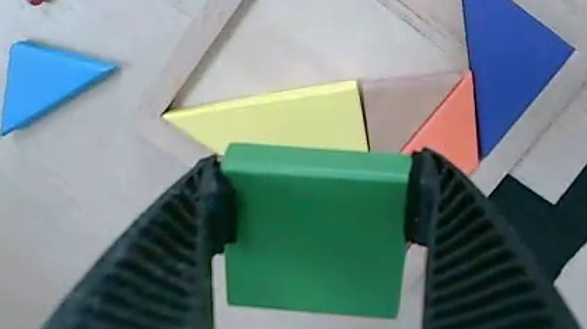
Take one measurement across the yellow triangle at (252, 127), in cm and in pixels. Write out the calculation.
Physical size: about 6.1 cm
Edge pixels: (188, 134), (363, 115)
Size in the image = sqrt((363 - 188)^2 + (134 - 115)^2) = 176 px
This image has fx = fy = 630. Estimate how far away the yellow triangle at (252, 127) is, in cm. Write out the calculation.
Depth = focal length * physical size / size in the image = 630 * 6.1 / 176 = 21.8 cm
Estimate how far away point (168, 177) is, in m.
0.231
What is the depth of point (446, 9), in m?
0.214
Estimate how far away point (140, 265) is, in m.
0.098
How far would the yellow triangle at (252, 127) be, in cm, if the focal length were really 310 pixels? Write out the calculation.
Depth = focal length * physical size / size in the image = 310 * 6.1 / 176 = 10.7 cm
